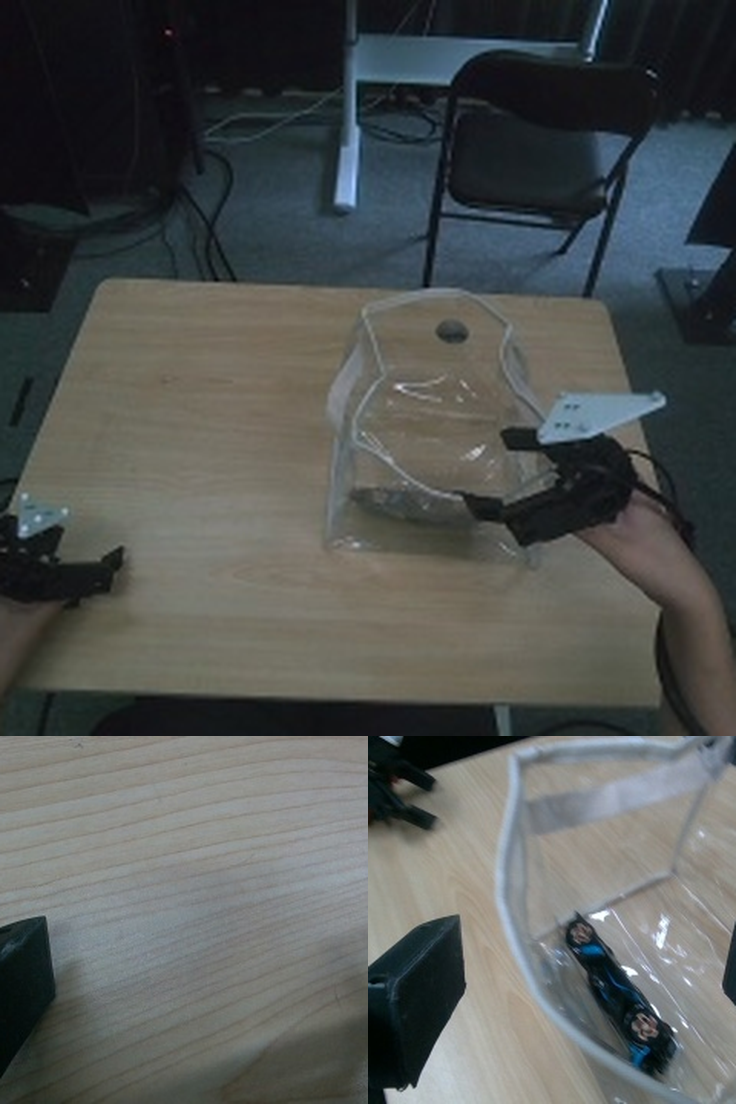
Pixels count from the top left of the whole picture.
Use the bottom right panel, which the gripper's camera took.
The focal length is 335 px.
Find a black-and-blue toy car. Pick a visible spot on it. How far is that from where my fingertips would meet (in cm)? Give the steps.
Where the fingertips would meet: pixel (586, 939), depth ~ 11.2 cm
Black-and-blue toy car: pixel (615, 992), depth ~ 25.4 cm
Ahead = object depth - fingertip depth = 25.4 - 11.2 = 14.2 cm
Right of the fingertips ~ 3.3 cm
Down from the fingertips ~ 4.9 cm
Total distance = sqrt(ahead**2 + right**2 + down**2) = sqrt(14.2**2 + 3.3**2 + 4.9**2) = 15.4 cm
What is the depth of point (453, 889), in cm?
40.3
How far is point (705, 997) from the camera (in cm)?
31.3
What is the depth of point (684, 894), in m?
0.39
